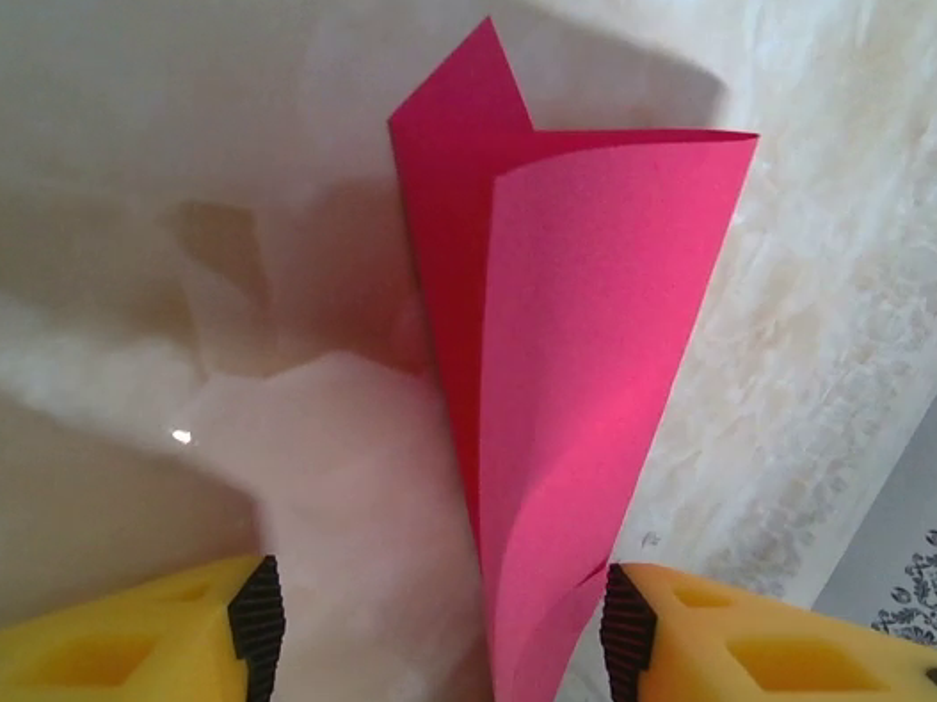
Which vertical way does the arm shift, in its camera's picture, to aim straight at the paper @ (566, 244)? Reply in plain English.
In the wrist camera frame, the gripper points at the paper by going up.

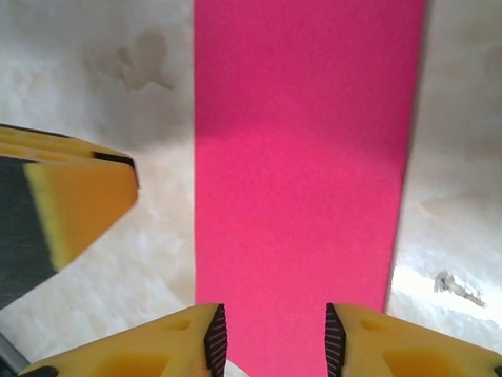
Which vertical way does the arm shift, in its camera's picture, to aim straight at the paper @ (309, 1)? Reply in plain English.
In the wrist camera frame, the gripper points at the paper by going up.

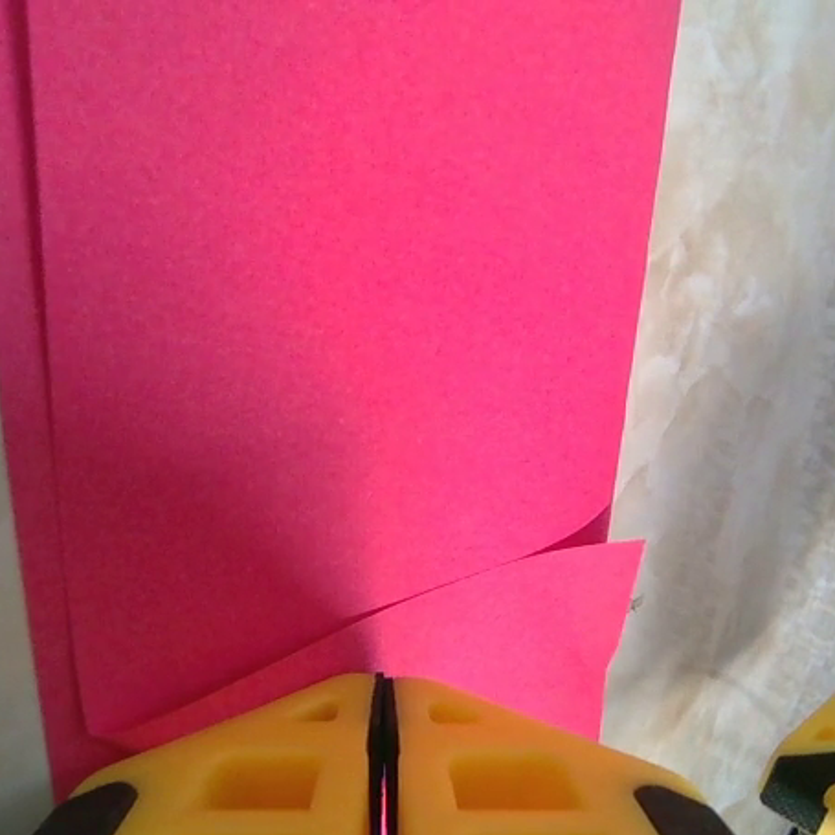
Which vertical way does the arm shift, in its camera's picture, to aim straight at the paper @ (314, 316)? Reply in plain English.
In the wrist camera frame, the gripper points at the paper @ (314, 316) by going up.

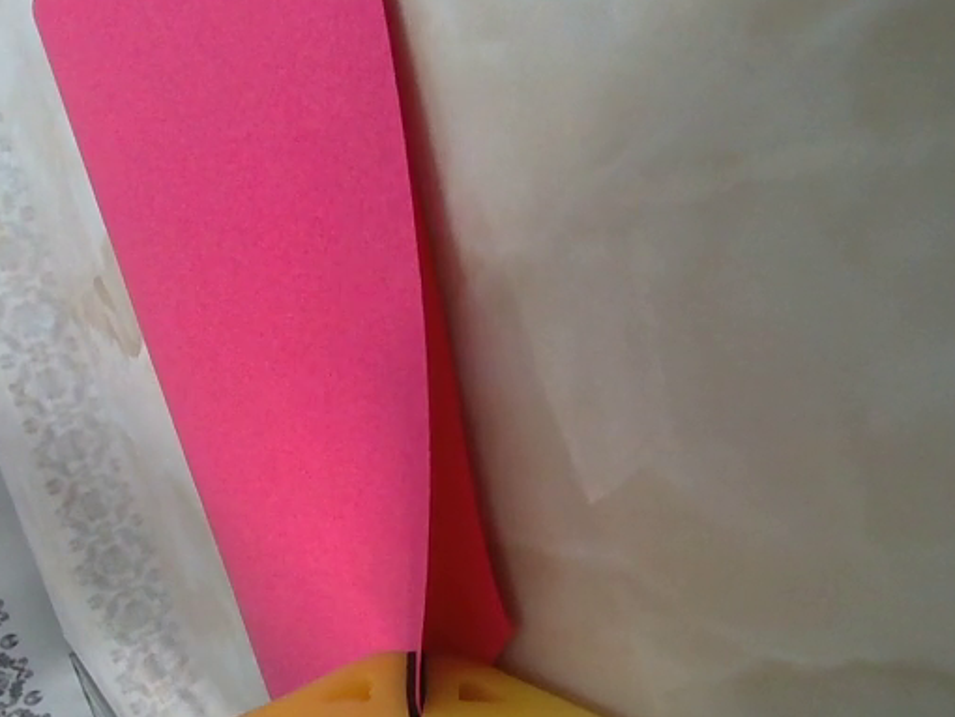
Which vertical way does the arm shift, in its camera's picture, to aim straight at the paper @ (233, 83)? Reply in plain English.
In the wrist camera frame, the gripper points at the paper @ (233, 83) by going up.

